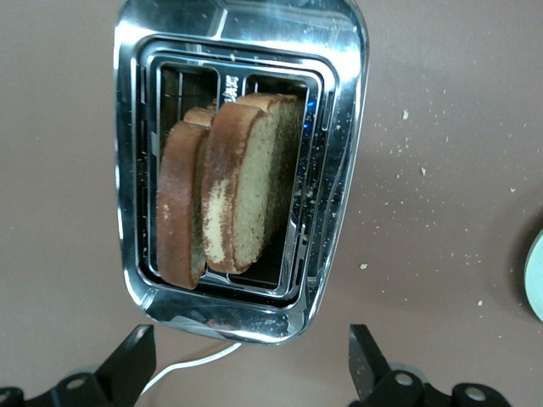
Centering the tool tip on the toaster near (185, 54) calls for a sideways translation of 4 cm left.
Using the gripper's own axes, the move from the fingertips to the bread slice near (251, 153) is 0 cm left, 9 cm up and 1 cm forward.
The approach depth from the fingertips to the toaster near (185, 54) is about 4 cm.
